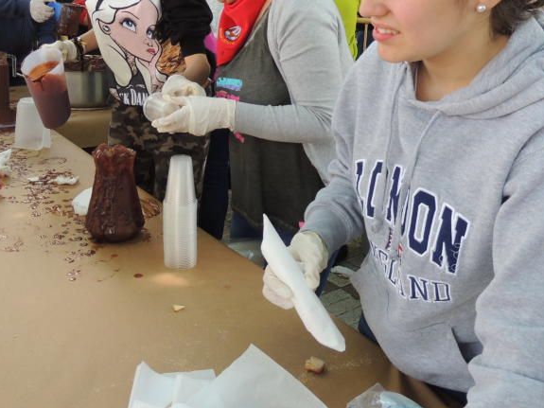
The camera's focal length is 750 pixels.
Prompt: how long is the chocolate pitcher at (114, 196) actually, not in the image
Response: about 0.6ft

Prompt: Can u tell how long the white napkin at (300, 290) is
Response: about 0.7ft

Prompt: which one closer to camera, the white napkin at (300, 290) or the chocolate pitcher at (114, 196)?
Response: the white napkin

